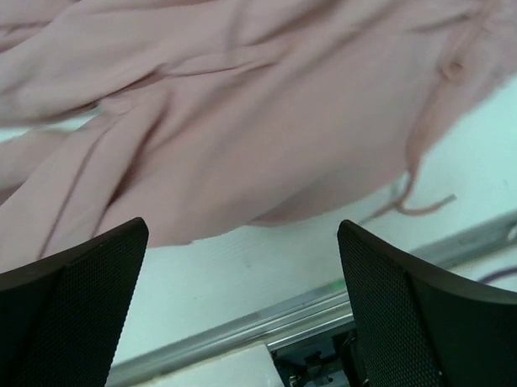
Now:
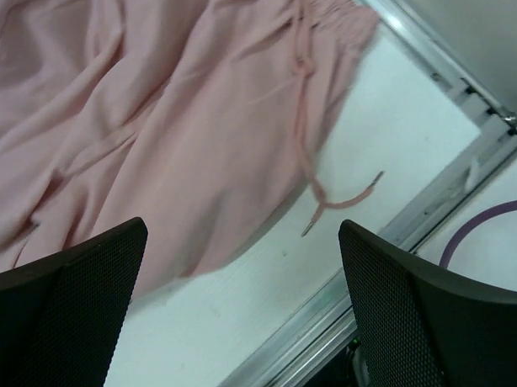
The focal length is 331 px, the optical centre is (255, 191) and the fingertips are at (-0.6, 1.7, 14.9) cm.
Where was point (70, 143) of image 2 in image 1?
[192, 44]
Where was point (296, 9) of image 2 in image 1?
[487, 6]
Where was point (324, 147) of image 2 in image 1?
[422, 153]
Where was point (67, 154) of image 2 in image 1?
[183, 54]
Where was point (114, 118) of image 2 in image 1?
[247, 35]
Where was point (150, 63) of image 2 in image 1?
out of view
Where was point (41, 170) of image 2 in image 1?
[134, 53]
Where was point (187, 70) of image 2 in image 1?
[353, 22]
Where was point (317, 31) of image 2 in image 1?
[483, 37]
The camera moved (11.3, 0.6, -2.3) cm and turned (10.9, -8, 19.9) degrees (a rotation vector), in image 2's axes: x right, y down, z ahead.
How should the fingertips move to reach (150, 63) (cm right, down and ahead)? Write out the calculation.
Match in image 1: out of view, so can't triangulate
Depth by eye ≈ 29.1 cm
Right of the camera = (x − centre x) × depth ÷ focal length = (150 − 255) × 29.1 ÷ 331 = -9.2 cm
Down from the camera = (y − centre y) × depth ÷ focal length = (63 − 191) × 29.1 ÷ 331 = -11.3 cm
From the fingertips = (right, down, depth) − fingertips = (-9.2, -11.3, 29.1) − (-0.6, 1.7, 14.9) = (-8.6, -13.0, 14.2) cm
Between the fingers? no
